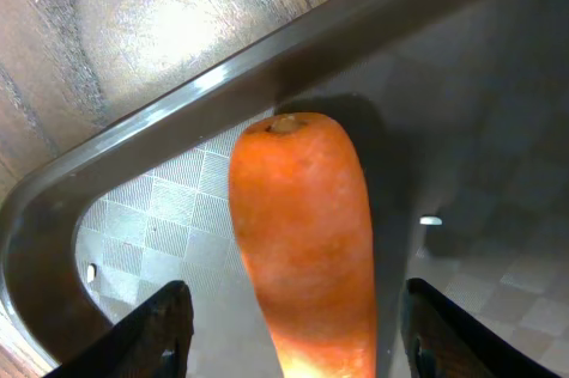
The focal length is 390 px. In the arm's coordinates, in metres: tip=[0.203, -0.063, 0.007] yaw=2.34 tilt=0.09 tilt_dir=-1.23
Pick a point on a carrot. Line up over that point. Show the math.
Carrot: at (298, 203)
Going straight down, the gripper lands at: (291, 300)
Gap right in the image: about 0.002 m
Gap up in the image: about 0.032 m
Image right, in the arm's axes = (cos(yaw), sin(yaw)) = (cos(2.34), sin(2.34)) = (-0.696, 0.718)
Image up, in the arm's axes = (-sin(yaw), cos(yaw)) = (-0.718, -0.696)
Move = gap right * image right + gap up * image up = 0.002 * (-0.696, 0.718) + 0.032 * (-0.718, -0.696) = (-0.024, -0.021) m
Target = tip + move = (0.203, -0.063) + (-0.024, -0.021) = (0.179, -0.084) m
Distance to move = sqrt((-0.024)^2 + (-0.021)^2) = 0.032 m
Already lined up (within 0.02 m)? 0.032 >= 0.02, so no
